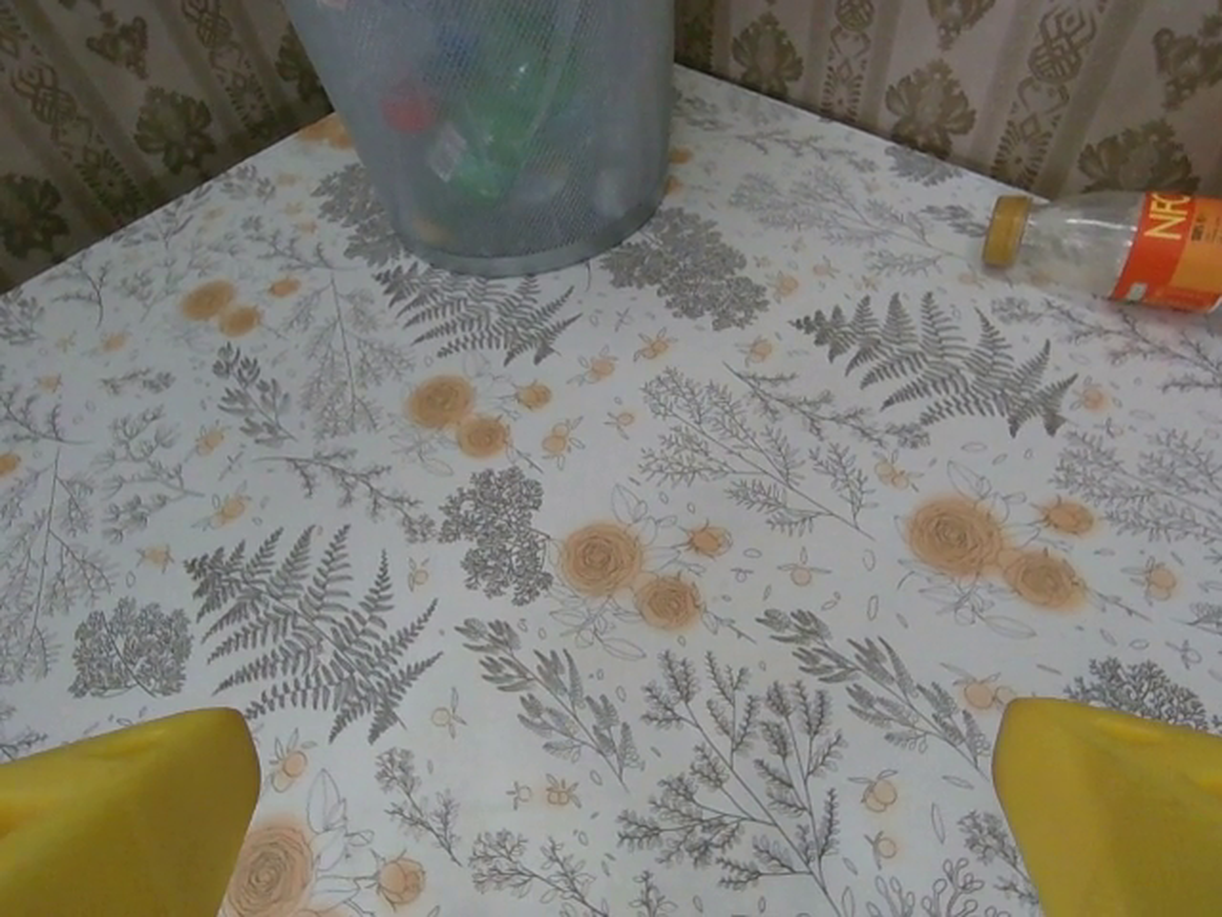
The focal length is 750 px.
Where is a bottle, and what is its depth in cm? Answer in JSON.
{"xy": [1127, 247], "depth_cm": 40.1}
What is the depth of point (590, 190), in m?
0.463
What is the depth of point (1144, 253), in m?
0.396
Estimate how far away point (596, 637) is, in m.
0.348
